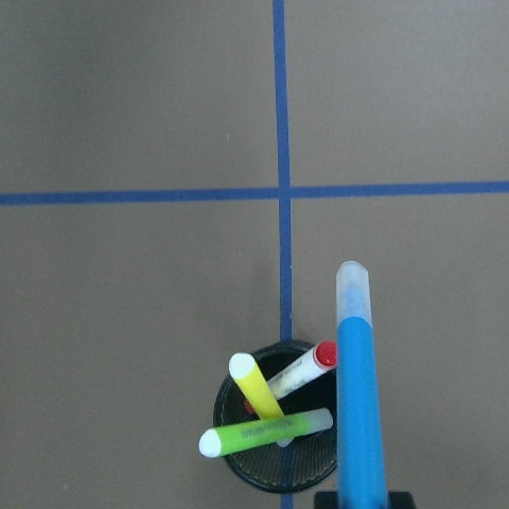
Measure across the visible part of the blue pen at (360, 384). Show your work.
True span ≈ 1.4 cm
Endpoints: (338, 385), (377, 384)
Span in the image = sqrt((377 - 338)^2 + (385 - 384)^2) = 39 px
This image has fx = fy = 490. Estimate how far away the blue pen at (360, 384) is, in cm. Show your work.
Depth = focal length * true span / span in the image = 490 * 1.4 / 39 = 17.6 cm
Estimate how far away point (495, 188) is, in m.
0.400
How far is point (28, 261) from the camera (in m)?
0.391
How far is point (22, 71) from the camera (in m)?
0.401
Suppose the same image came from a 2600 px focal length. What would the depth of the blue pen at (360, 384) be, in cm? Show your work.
Depth = focal length * true span / span in the image = 2600 * 1.4 / 39 = 93.3 cm
